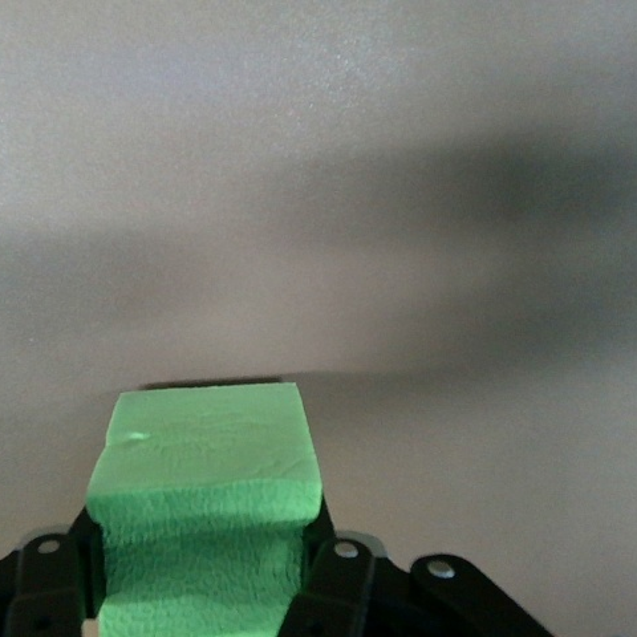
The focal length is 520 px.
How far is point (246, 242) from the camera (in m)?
0.173
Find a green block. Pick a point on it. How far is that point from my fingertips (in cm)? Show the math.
Where the fingertips would meet: pixel (210, 518), depth ≈ 16.4 cm
Green block: pixel (205, 496), depth ≈ 13.0 cm
Forward = object depth − fingertip depth = 13.0 − 16.4 = -3.4 cm
Right of the fingertips ≈ 0.1 cm
Down from the fingertips ≈ -1.9 cm
Straight-line distance = √(forward² + right² + down²) = √((-3.4)² + 0.1² + (-1.9)²) = 3.9 cm
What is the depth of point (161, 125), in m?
0.161
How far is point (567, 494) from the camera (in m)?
0.212
